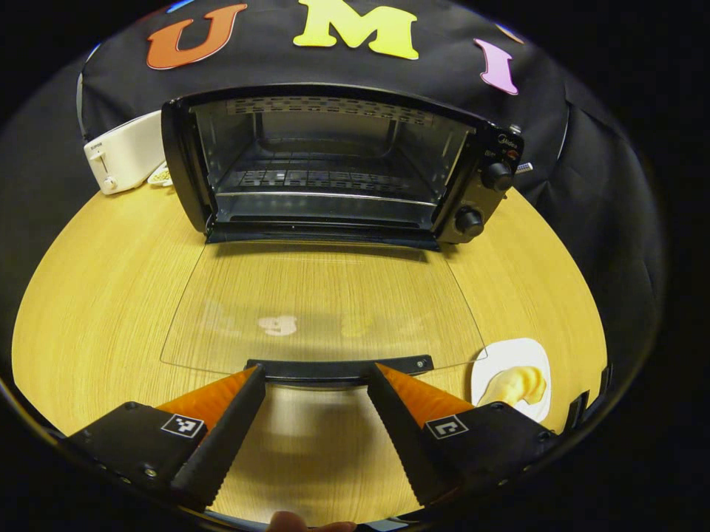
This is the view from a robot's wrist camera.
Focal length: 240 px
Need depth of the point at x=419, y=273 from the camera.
About 0.268 m from the camera.
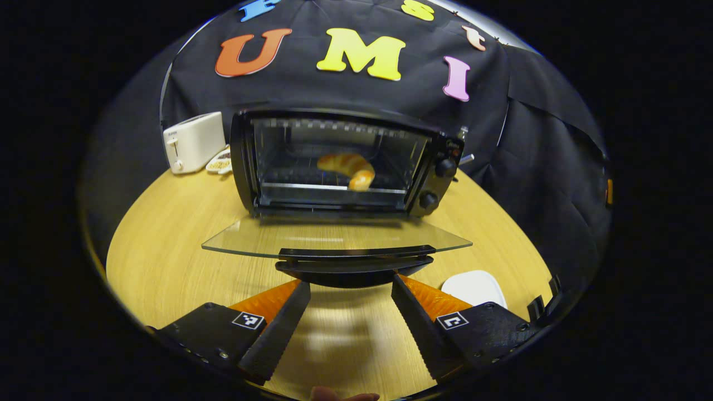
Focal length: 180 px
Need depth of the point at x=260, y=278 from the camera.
About 0.190 m from the camera.
